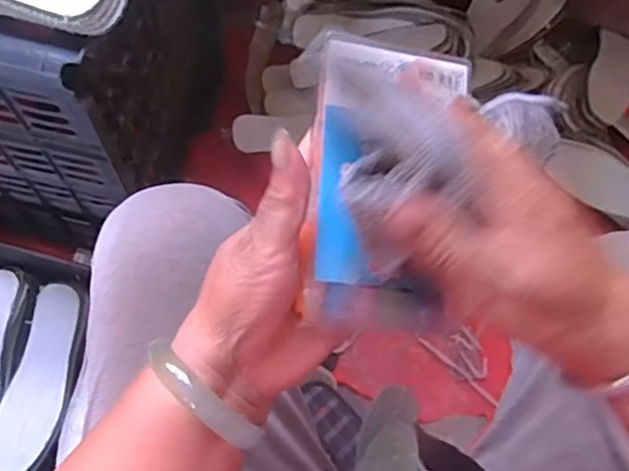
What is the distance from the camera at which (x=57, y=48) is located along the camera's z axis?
1.440ft

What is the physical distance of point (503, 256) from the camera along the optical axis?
265mm

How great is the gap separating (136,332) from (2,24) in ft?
0.872

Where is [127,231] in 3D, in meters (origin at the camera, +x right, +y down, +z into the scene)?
(-0.121, -0.002, 0.391)

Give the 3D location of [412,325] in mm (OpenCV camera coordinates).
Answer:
(47, 46, 330)

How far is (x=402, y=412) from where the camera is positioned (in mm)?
827

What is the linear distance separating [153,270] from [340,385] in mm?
516

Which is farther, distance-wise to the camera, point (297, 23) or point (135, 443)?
point (297, 23)

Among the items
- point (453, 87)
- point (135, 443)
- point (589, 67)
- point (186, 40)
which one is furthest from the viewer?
point (589, 67)

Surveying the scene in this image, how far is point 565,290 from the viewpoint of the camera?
0.265 m

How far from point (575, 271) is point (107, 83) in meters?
0.433

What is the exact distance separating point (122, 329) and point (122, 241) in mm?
56

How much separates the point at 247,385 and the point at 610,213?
29.82 inches

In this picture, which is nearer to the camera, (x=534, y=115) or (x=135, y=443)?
(x=135, y=443)

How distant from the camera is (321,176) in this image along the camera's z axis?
1.024 feet

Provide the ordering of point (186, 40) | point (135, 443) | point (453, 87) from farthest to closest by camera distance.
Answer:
point (186, 40)
point (453, 87)
point (135, 443)

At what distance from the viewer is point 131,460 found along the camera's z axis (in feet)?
0.916

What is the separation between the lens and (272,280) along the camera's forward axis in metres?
0.288

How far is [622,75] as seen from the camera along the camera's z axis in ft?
3.258

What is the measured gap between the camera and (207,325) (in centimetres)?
29.7

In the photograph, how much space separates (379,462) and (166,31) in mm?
581

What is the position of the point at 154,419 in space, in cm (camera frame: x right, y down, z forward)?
(-7.6, 8.7, 28.7)

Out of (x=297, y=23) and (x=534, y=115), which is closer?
(x=534, y=115)
